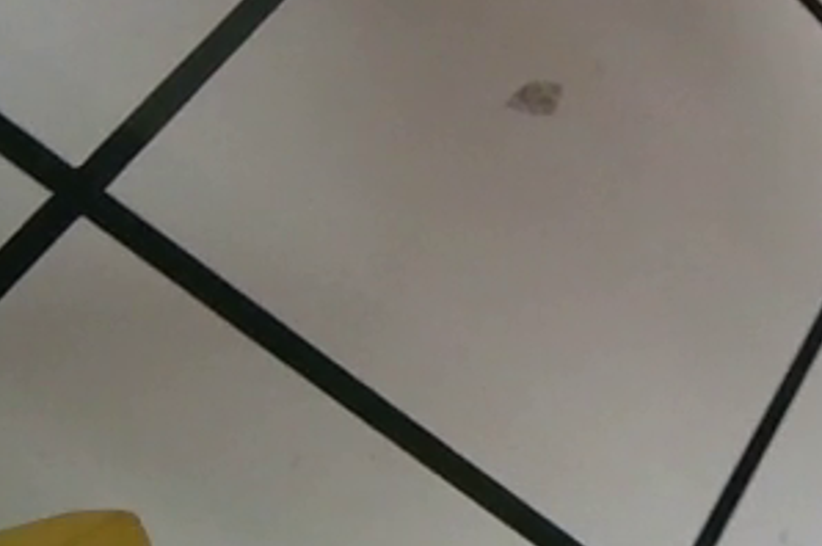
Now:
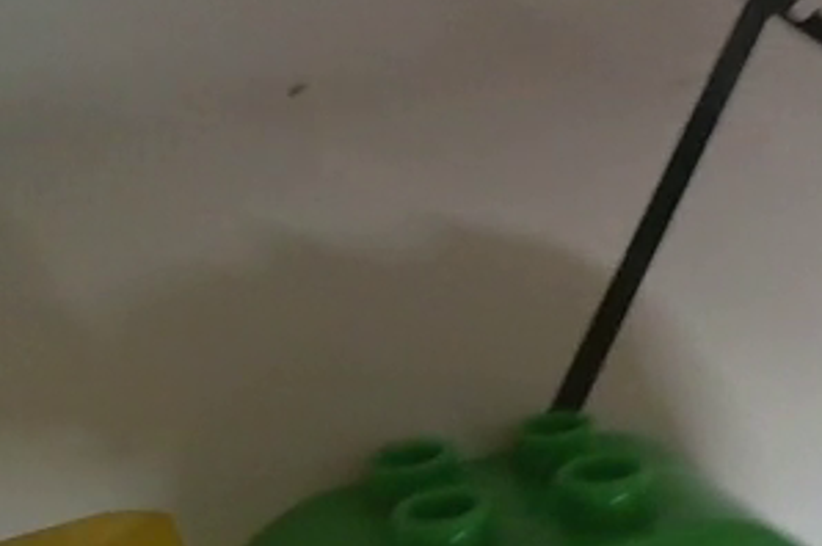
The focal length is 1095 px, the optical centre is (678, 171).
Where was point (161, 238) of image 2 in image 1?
out of view
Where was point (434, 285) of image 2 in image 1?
out of view
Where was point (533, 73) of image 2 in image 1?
out of view
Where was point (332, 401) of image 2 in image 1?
out of view
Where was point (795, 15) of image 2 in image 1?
out of view
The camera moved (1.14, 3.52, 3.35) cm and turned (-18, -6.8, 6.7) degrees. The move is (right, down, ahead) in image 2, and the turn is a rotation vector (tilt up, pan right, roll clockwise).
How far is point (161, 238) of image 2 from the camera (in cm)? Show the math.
In image 1: out of view, so can't triangulate
Depth ≈ 11.2 cm
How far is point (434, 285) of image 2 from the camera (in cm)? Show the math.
In image 1: out of view, so can't triangulate
Depth ≈ 12.4 cm
